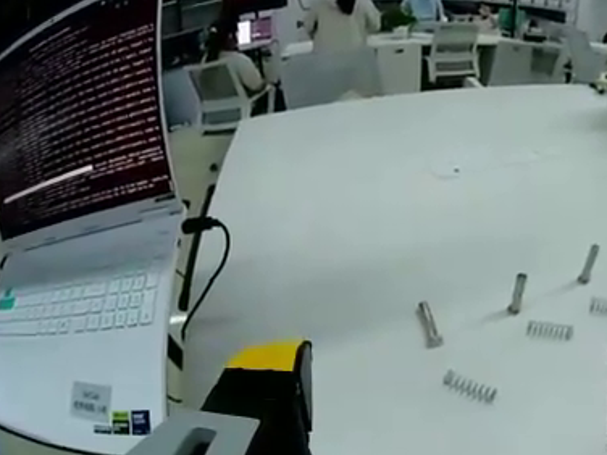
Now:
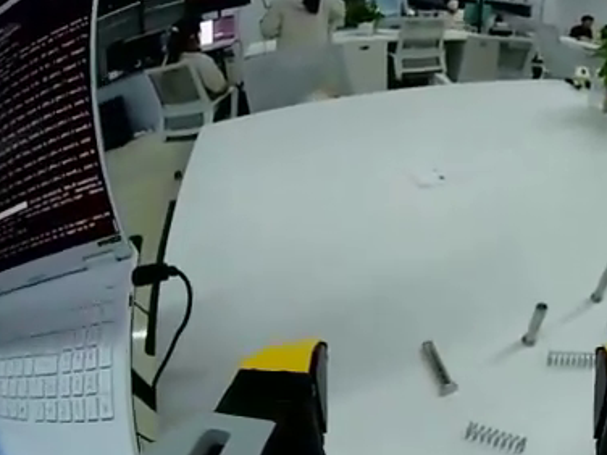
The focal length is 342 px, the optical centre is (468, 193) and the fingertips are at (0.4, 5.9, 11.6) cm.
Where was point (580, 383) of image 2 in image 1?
[557, 351]
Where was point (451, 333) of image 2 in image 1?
[445, 298]
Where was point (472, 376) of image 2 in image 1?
[458, 335]
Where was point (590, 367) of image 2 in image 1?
[566, 339]
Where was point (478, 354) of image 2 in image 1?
[466, 317]
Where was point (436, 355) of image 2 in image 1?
[429, 315]
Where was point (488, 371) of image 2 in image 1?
[473, 332]
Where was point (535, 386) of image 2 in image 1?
[513, 349]
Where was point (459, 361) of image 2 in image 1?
[448, 321]
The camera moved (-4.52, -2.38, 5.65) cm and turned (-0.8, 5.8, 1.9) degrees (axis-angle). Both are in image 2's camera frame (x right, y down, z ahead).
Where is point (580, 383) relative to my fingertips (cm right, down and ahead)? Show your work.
In image 1: (557, 351)
Lens distortion: too large to triangulate
Estimated depth: about 28.9 cm
Right of the camera: about 11.1 cm
Down from the camera: about 18.8 cm
Offset = (right, down, depth) - fingertips = (11.1, 18.8, 28.9) - (0.4, 5.9, 11.6) = (10.7, 12.9, 17.3) cm
If I closed now, would that point be between the fingertips? no
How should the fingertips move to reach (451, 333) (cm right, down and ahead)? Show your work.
In image 1: (445, 298)
Lens distortion: too large to triangulate
Estimated depth: about 33.8 cm
Right of the camera: about -1.8 cm
Down from the camera: about 14.6 cm
Offset = (right, down, depth) - fingertips = (-1.8, 14.6, 33.8) - (0.4, 5.9, 11.6) = (-2.2, 8.7, 22.2) cm
If I closed now, would that point be between the fingertips? no
